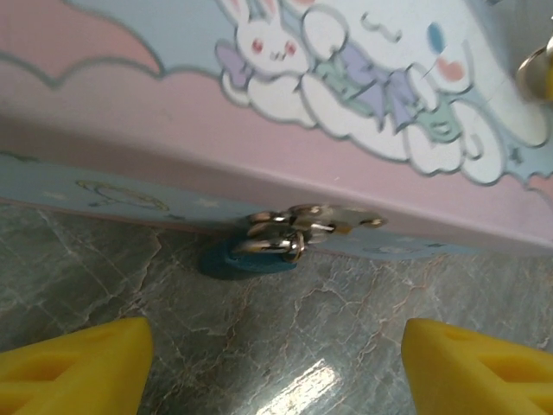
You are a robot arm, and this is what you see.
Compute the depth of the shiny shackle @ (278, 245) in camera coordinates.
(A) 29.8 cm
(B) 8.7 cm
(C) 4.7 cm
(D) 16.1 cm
B
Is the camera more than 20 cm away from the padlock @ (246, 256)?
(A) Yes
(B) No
B
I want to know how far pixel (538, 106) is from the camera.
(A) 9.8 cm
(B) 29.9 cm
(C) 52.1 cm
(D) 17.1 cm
A
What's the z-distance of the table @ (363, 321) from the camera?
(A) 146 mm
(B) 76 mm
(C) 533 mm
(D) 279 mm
A
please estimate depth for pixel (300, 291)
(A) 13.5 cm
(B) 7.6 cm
A
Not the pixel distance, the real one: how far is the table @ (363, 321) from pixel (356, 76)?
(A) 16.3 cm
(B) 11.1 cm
B
